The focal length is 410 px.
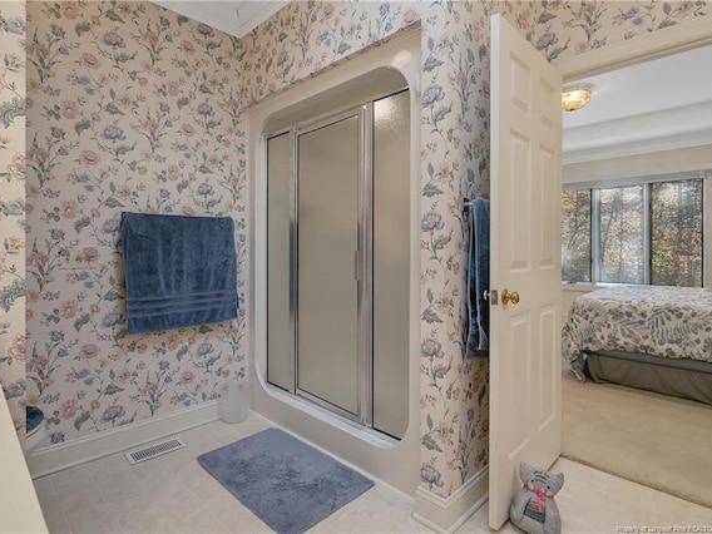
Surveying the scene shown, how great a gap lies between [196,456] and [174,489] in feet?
1.02

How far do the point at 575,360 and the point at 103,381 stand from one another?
3.58 m

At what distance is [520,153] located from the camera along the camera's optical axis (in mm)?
1781

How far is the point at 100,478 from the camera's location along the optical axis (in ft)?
6.73

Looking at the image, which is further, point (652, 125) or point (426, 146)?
point (652, 125)

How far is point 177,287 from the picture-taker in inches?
97.9

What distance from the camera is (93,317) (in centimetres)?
223

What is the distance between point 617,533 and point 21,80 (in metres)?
2.77

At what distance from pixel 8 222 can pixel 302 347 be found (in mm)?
1674

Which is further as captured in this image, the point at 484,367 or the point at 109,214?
the point at 109,214

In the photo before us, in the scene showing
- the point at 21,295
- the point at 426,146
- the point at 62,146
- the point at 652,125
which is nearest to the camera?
the point at 21,295

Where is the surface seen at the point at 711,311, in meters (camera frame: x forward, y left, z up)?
(3.06, -2.60, -0.32)

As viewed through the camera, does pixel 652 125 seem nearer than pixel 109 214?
No

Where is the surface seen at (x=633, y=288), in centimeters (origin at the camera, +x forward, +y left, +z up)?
(423, -281, -22)

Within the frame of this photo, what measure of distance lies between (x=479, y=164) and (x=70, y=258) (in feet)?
6.91

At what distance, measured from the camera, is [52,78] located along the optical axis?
205 cm

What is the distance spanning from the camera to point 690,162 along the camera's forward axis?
16.1ft

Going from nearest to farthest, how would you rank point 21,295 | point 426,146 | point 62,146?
point 21,295 < point 426,146 < point 62,146

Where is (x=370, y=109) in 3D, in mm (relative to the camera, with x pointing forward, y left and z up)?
(2222, -77, 847)

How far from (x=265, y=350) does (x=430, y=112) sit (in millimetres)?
1963

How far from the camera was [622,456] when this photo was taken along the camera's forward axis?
2269 mm

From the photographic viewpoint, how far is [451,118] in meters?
1.66

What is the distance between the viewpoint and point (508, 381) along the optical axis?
170 cm
